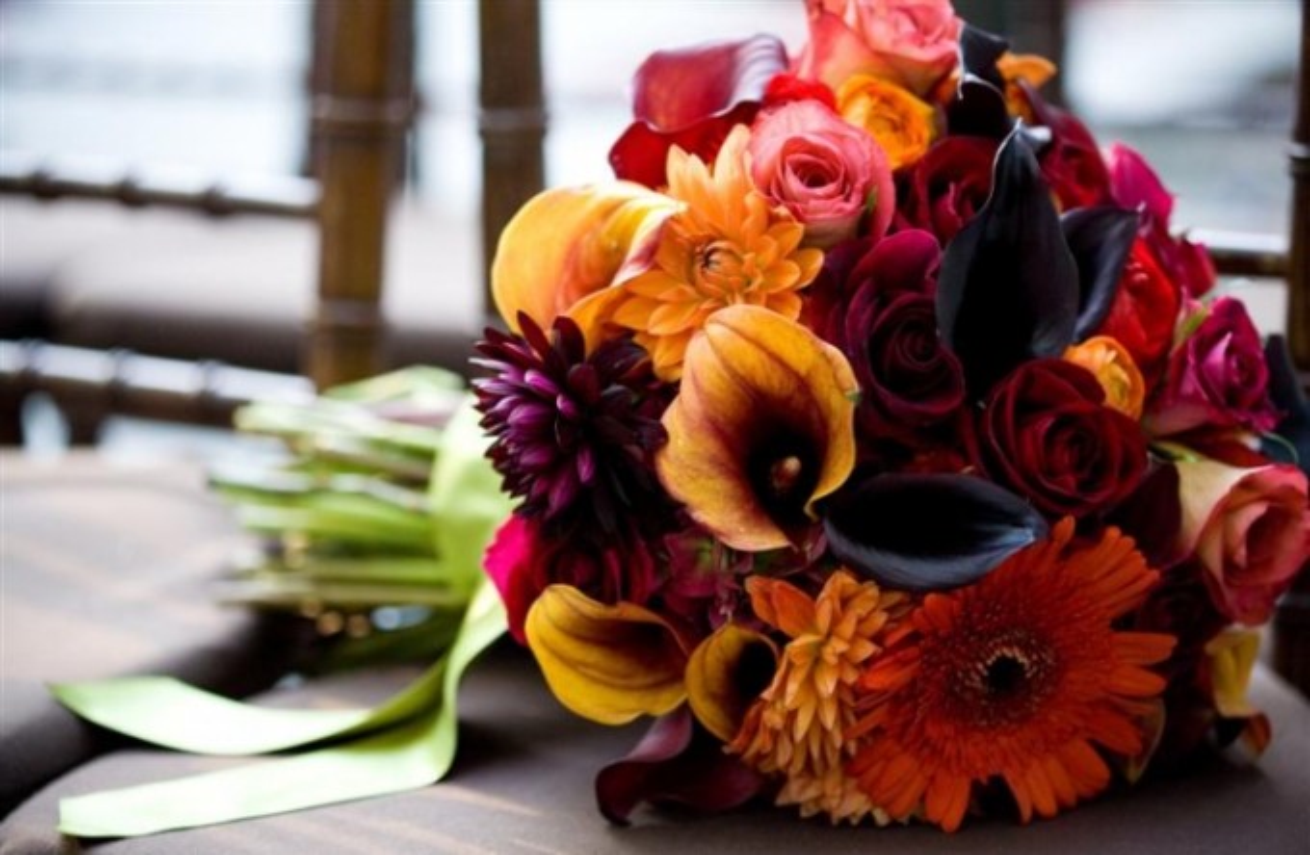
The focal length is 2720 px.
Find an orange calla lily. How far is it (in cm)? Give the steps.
Position in the image: (758, 428)
Edge pixels: (742, 549), (773, 312)
Span in pixels = √((773 - 742)² + (549 - 312)²) = 239 px
Physical span ≈ 7.1 cm
Distance = focal length · physical span / span in pixels = 2720 · 7.1 / 239 = 80.8 cm
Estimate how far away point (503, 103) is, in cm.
107.8
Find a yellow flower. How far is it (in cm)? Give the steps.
Position in the image: (713, 257)
Edge pixels: (650, 351), (748, 131)
Span in pixels = √((748 - 650)² + (351 - 131)²) = 241 px
Physical span ≈ 7.3 cm
Distance = focal length · physical span / span in pixels = 2720 · 7.3 / 241 = 82.4 cm
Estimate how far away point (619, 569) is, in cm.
83.9
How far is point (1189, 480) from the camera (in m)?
0.855
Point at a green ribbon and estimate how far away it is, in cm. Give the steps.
Position in the image: (253, 730)
Edge pixels: (72, 834), (507, 511)
Span in pixels = √((507 - 72)² + (834 - 511)²) = 542 px
Physical span ≈ 18.8 cm
Distance = focal length · physical span / span in pixels = 2720 · 18.8 / 542 = 94.3 cm
